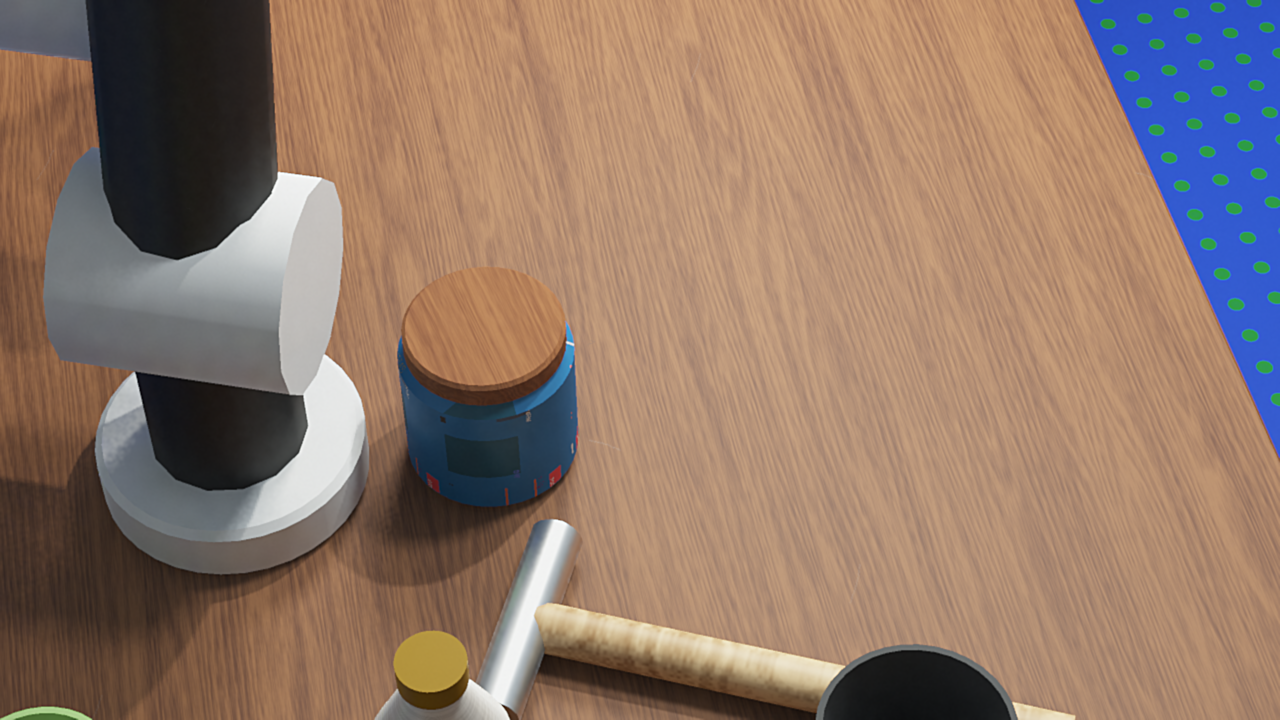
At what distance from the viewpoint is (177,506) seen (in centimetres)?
137.7

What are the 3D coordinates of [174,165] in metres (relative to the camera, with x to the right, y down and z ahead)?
(-0.208, -0.087, 1.235)

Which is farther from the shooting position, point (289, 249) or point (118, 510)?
point (118, 510)

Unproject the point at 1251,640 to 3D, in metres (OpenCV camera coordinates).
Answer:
(0.301, 0.138, 1.359)

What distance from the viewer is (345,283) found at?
1.52m

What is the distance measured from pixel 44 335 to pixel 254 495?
193 mm

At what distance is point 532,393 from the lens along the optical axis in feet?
4.47

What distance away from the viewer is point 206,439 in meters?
1.35

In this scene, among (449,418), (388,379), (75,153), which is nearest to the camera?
(449,418)

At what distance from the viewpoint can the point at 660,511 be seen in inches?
55.70

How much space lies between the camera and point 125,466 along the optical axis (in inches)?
54.87

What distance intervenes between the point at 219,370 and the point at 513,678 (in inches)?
7.98

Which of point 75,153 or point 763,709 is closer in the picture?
point 763,709

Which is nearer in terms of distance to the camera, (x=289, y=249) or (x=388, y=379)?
(x=289, y=249)

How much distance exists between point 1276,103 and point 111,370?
1.39 metres

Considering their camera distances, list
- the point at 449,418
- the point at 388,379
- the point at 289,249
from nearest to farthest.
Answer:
1. the point at 289,249
2. the point at 449,418
3. the point at 388,379

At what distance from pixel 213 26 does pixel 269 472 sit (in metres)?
0.27

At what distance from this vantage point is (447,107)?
5.272 feet

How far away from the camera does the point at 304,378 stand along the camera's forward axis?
1319 millimetres

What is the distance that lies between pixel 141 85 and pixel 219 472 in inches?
9.34

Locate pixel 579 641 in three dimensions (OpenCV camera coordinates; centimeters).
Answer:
(-2.9, 13.6, 133.8)

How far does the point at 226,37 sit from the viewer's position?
1.21 meters

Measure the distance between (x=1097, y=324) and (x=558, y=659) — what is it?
359mm
